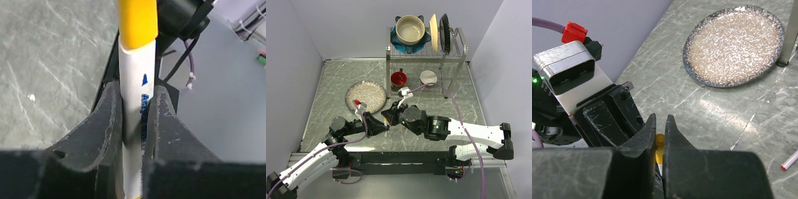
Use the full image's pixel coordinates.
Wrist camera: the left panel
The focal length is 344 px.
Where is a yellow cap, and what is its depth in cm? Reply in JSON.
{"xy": [137, 13], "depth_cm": 10.1}
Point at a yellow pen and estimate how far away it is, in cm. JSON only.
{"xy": [136, 71], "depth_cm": 11.6}
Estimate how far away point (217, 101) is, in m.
0.613
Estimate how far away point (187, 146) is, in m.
0.082
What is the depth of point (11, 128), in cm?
36.1
